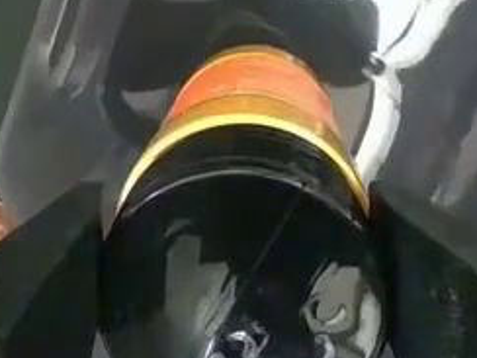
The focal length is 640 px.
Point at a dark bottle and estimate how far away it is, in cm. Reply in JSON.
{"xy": [241, 278], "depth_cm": 9.0}
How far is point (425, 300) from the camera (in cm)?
8.4
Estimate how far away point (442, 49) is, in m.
0.22
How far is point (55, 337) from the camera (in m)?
0.08
